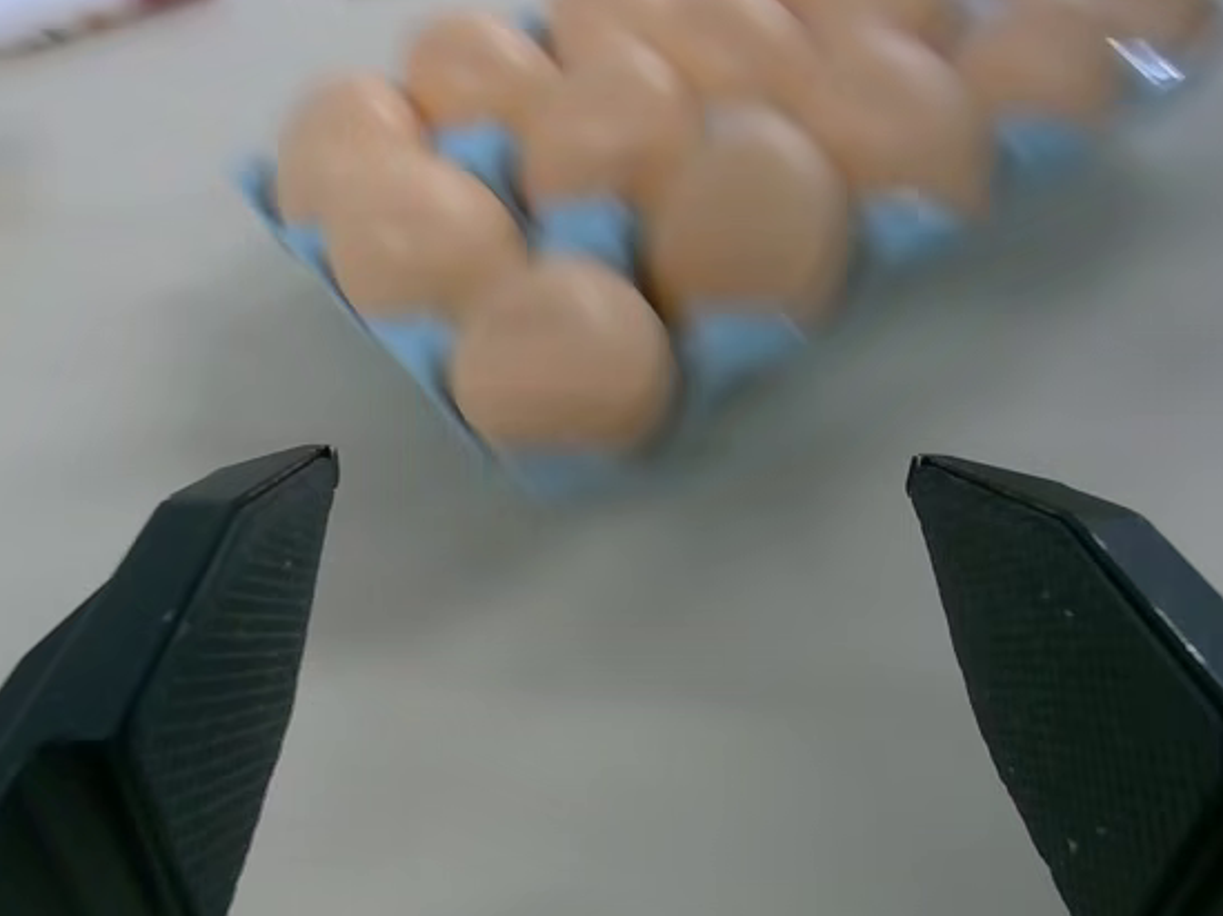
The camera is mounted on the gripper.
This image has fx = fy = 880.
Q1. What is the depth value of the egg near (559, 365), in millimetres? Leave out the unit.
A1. 154

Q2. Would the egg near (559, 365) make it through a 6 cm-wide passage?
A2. Yes

